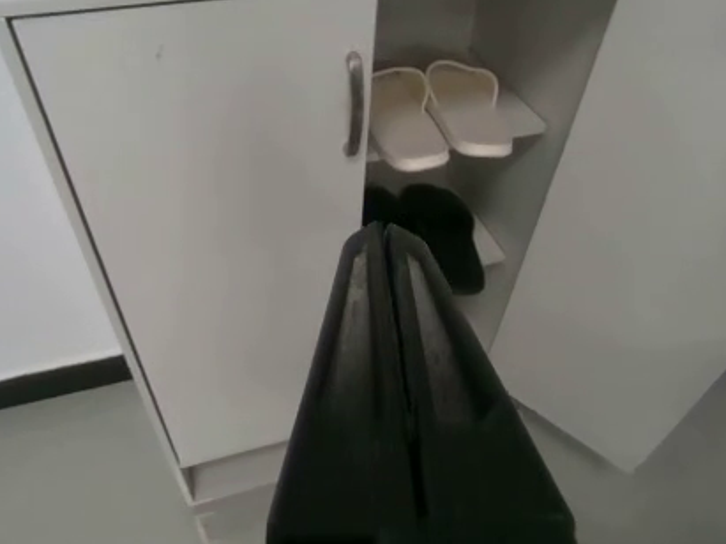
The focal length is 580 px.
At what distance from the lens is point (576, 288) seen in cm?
69.5

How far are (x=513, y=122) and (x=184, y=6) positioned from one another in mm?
408

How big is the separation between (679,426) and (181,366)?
87.1cm

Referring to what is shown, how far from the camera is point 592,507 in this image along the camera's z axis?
0.939m

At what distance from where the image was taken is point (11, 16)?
1.086 ft

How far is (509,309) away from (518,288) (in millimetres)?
44

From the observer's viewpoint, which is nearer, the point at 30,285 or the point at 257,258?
the point at 257,258

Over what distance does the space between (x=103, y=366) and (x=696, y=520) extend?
100.1cm

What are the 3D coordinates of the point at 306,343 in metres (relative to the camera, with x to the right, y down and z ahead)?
(-0.066, 0.082, 0.670)

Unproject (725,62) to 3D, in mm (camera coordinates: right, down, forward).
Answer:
(292, -169, 477)

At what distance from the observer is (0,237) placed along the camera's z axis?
2.461 ft

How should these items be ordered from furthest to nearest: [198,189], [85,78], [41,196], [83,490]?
[83,490] → [41,196] → [198,189] → [85,78]

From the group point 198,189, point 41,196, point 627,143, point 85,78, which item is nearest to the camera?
point 85,78

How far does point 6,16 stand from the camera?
1.080 ft

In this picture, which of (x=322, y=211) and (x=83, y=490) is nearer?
(x=322, y=211)

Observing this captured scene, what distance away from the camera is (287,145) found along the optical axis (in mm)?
470

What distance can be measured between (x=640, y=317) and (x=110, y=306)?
0.556 metres

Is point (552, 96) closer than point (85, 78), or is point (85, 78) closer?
point (85, 78)

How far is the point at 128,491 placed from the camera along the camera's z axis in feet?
2.926

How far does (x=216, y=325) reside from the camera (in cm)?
59.1

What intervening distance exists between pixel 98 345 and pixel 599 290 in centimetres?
76.6

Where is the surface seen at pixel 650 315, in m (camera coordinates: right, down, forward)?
(0.315, 0.047, 0.649)

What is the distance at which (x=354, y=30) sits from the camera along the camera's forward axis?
0.422m
